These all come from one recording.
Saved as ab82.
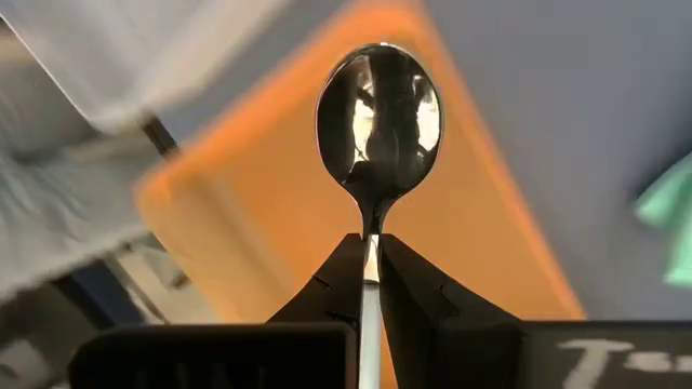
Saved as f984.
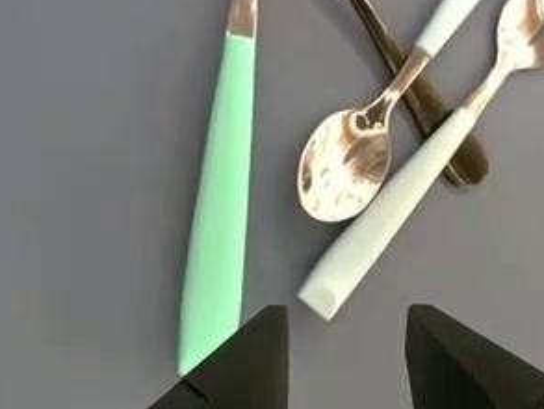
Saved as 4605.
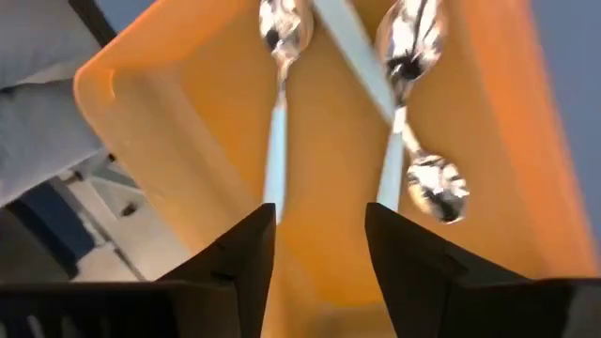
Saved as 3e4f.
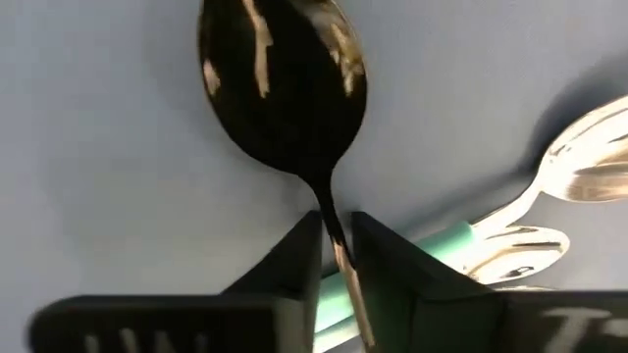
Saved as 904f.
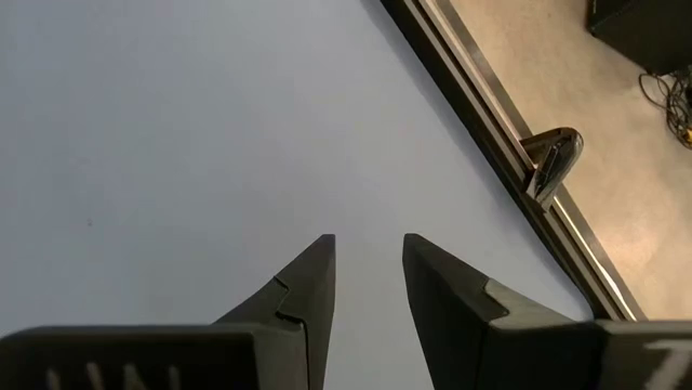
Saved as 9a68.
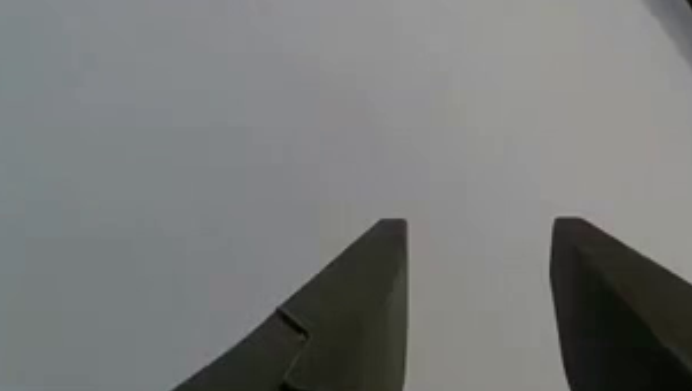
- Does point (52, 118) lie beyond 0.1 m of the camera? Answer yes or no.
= Yes.
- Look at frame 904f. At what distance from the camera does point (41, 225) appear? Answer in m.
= 0.17
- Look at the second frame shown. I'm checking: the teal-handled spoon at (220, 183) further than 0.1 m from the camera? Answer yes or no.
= Yes.
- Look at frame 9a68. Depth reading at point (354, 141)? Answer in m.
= 0.23
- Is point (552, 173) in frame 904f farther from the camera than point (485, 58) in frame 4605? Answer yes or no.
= Yes.
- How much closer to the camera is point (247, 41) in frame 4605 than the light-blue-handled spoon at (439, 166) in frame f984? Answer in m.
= 0.03
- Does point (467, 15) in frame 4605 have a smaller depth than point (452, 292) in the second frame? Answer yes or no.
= Yes.
